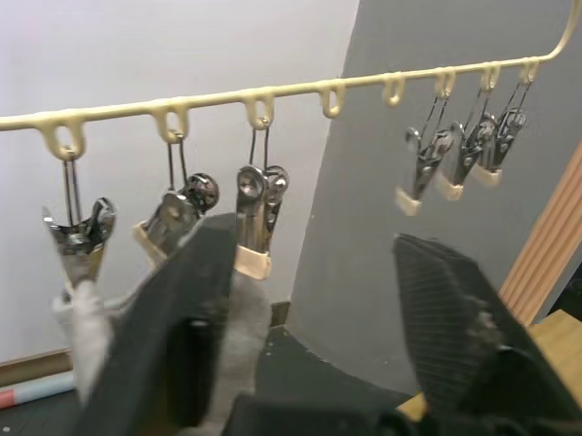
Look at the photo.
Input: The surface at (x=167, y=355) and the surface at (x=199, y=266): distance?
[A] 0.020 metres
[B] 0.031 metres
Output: [A] 0.020 metres
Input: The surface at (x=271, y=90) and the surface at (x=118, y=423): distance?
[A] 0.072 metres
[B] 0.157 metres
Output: [B] 0.157 metres
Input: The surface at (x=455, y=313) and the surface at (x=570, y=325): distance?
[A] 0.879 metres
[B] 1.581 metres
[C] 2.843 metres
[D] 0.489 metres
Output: [D] 0.489 metres
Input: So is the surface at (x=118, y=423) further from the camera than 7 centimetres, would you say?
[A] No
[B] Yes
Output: [A] No
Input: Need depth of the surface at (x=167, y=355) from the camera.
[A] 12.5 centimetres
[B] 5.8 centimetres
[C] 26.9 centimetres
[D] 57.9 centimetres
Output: [B] 5.8 centimetres
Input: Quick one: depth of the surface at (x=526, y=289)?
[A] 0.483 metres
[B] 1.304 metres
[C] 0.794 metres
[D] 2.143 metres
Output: [A] 0.483 metres
